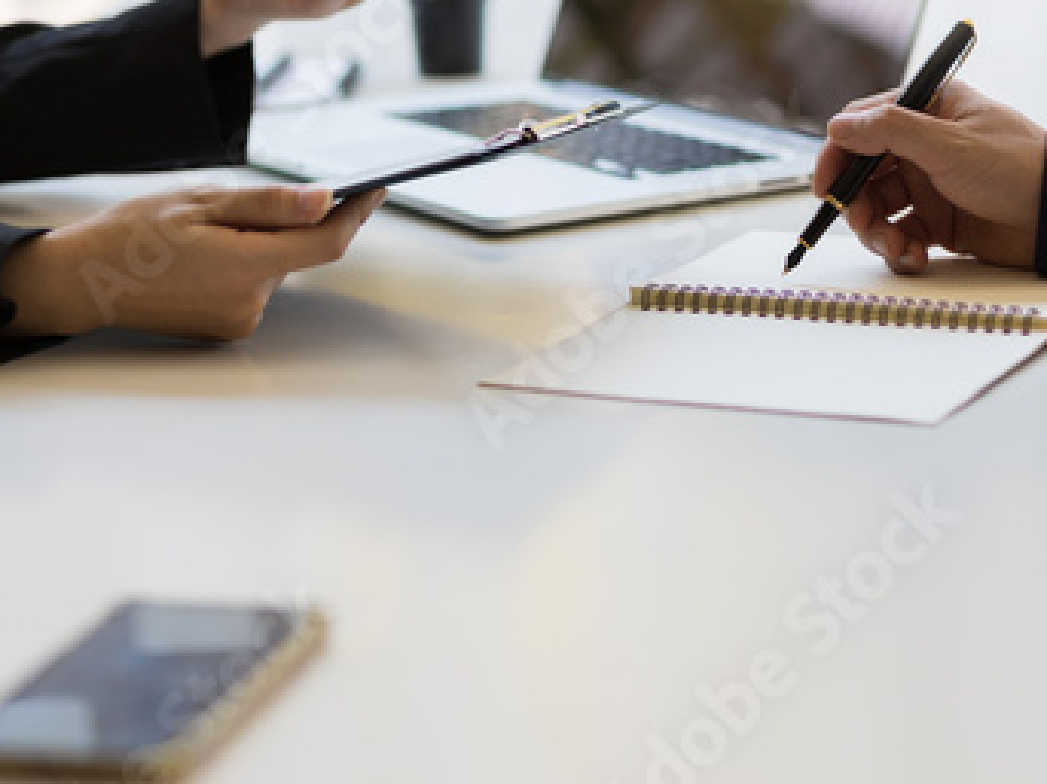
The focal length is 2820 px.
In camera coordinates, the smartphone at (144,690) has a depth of 90 cm.
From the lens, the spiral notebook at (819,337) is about 121 cm away.
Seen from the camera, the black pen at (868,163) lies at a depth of 130 cm.
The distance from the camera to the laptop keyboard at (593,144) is 155 cm.
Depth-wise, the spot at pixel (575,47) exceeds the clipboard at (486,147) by 49 cm.
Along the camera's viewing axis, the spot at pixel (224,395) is 116 cm out.
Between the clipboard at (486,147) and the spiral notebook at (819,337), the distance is 16 cm.
